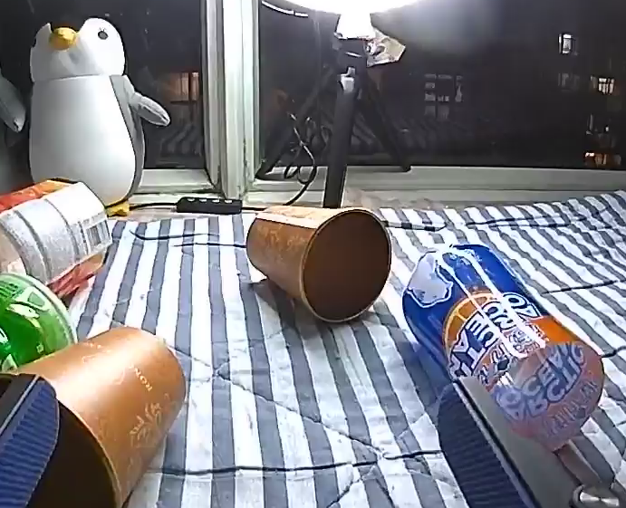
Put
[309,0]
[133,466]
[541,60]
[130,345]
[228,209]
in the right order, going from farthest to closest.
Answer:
[541,60], [228,209], [309,0], [130,345], [133,466]

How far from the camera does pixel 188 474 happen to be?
0.759ft

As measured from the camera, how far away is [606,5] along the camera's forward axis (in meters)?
0.662

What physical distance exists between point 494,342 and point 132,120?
1.523 ft

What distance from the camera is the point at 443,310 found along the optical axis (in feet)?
0.930

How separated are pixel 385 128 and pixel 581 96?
305 mm

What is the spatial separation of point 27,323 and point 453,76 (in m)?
0.602

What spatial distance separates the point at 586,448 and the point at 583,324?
135 mm

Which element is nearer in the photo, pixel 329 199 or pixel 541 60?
pixel 329 199

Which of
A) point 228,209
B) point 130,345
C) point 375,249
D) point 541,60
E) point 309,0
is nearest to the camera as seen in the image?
point 130,345

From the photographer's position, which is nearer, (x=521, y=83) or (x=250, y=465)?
(x=250, y=465)

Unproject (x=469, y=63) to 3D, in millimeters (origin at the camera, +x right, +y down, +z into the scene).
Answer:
(209, -243, 677)

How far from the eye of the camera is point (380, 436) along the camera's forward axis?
0.862 feet

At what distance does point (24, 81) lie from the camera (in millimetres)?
599

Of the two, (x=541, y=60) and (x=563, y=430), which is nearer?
(x=563, y=430)

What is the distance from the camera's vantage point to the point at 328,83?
23.13 inches

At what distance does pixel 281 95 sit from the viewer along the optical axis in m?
0.642

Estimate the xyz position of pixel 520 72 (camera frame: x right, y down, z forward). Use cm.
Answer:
(28.5, -23.9, 69.0)

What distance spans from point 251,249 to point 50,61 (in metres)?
0.315

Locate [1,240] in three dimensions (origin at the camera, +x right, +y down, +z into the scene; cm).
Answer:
(-19.1, -0.7, 30.6)

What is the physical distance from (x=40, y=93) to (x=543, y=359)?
0.534 meters

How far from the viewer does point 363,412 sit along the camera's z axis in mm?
282

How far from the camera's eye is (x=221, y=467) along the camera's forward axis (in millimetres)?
237
